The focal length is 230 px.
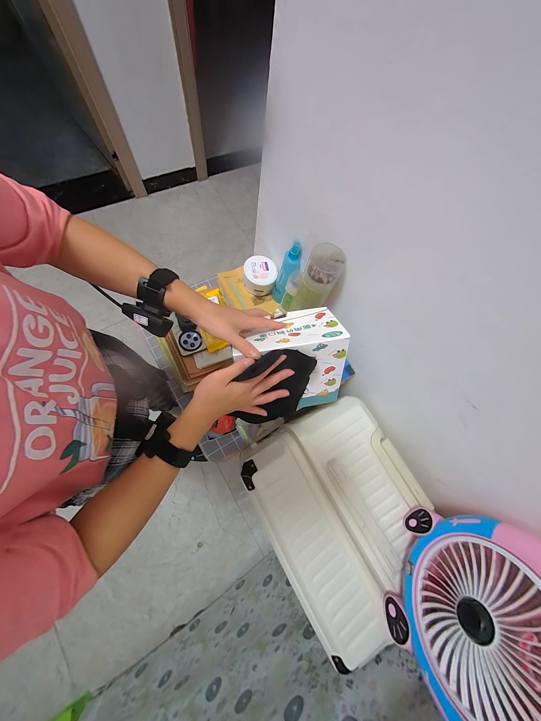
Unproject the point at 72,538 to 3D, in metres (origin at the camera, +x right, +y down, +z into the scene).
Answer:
(-0.196, 0.176, 0.231)

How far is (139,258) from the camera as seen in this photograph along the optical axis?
12.55 inches

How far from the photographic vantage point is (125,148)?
1379 mm

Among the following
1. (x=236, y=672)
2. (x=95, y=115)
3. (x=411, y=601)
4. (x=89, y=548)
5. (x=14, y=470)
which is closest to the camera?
(x=14, y=470)

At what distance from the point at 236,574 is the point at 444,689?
96.6cm

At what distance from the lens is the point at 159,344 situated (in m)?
0.765

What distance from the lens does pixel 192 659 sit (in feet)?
2.478

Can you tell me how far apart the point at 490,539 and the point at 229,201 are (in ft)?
6.538

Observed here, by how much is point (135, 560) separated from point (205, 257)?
5.271ft

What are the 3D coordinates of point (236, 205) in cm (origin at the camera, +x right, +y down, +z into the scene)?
(-23.7, -108.8, 163.6)

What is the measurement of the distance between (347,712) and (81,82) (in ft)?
8.000

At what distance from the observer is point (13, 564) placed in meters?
0.181

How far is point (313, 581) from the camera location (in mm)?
404

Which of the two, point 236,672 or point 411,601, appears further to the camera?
point 236,672

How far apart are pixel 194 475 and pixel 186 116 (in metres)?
2.137

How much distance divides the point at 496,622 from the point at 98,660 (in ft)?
4.654

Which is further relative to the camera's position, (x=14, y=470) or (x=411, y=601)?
(x=411, y=601)

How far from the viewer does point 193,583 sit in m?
1.005

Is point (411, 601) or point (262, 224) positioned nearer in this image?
point (411, 601)

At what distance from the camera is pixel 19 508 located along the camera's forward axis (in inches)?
8.63

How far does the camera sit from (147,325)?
1.172ft

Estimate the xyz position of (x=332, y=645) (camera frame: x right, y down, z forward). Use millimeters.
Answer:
(103, 473, 387)

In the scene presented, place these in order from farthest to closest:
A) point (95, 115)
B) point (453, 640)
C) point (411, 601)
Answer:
point (95, 115) → point (411, 601) → point (453, 640)
